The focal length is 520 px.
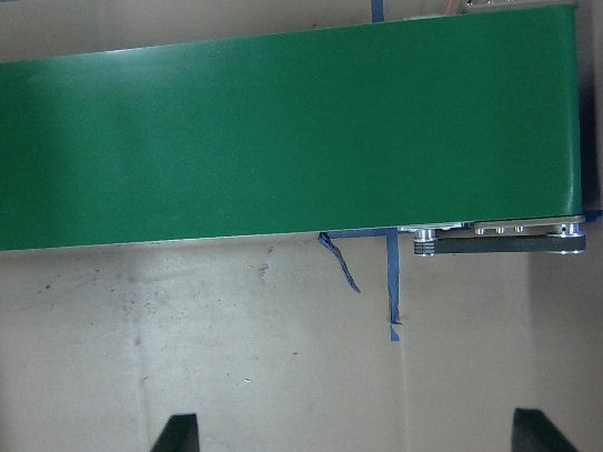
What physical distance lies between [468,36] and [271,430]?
380mm

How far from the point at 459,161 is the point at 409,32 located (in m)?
0.101

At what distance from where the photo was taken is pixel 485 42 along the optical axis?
0.371 meters

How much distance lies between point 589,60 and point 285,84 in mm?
257

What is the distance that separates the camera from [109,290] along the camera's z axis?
496 millimetres

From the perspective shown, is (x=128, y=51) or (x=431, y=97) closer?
(x=431, y=97)

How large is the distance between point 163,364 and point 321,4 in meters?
0.360

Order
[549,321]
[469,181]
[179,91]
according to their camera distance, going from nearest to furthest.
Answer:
1. [469,181]
2. [179,91]
3. [549,321]

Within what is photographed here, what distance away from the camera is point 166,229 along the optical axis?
408 mm

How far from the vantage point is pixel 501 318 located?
45.3 cm

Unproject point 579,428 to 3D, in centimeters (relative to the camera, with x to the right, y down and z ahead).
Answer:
(24.8, 18.1, 45.1)

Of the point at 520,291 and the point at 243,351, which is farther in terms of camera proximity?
the point at 243,351

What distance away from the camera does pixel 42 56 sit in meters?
0.487

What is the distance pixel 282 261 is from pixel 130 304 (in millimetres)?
153

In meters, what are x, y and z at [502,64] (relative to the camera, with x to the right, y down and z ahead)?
(0.145, -0.116, 0.371)

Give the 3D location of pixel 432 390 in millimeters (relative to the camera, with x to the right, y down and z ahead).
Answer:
(119, 150, 465)

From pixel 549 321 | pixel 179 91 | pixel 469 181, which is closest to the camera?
pixel 469 181

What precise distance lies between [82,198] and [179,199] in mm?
79

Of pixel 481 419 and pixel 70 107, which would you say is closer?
pixel 70 107

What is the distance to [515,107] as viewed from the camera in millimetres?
372

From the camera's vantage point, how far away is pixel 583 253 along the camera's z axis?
0.441m

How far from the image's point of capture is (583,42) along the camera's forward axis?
1.405 feet

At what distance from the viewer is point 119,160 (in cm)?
41.1
